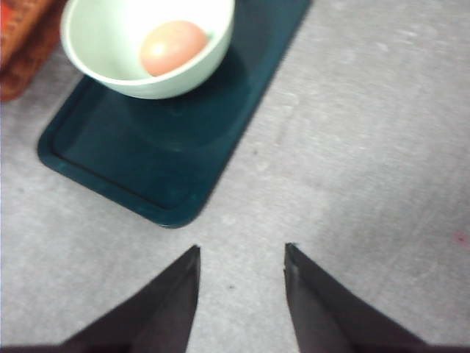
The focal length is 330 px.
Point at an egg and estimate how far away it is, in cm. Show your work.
Pixel: (175, 42)
Edges: (142, 63), (199, 27)
Size in pixels = sqrt((199 - 142)**2 + (63 - 27)**2) = 67 px
True size ~ 5.5 cm
Depth = focal length * true size / size in pixels = 330 * 5.5 / 67 = 27.1 cm
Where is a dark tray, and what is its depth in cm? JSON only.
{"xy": [154, 156], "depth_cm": 27.9}
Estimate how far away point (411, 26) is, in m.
0.292
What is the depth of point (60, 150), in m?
0.292
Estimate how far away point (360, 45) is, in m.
0.292
